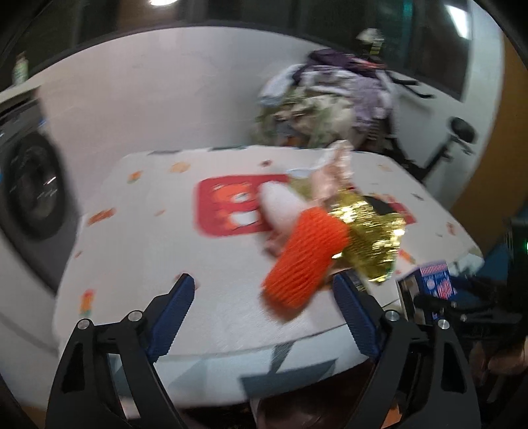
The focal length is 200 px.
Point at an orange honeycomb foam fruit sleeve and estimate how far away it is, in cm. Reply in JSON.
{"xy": [307, 261], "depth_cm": 22.2}
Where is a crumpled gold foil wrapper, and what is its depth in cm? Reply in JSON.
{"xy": [370, 237], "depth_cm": 27.4}
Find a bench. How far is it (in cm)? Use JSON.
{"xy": [138, 237], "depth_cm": 29.5}
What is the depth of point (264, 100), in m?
0.993
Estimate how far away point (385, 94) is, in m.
0.716
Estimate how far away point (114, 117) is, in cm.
74.9
